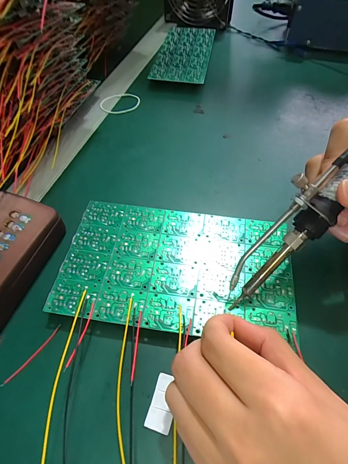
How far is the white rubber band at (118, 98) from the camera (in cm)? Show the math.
Endpoints: (100, 107), (140, 100)
Real span ≈ 5.5 cm
Apparent span = √((140 - 100)² + (107 - 100)²) = 41 px
Focal length ≈ 270 px
Distance from the camera = focal length · real span / apparent span = 270 · 5.5 / 41 = 36.2 cm
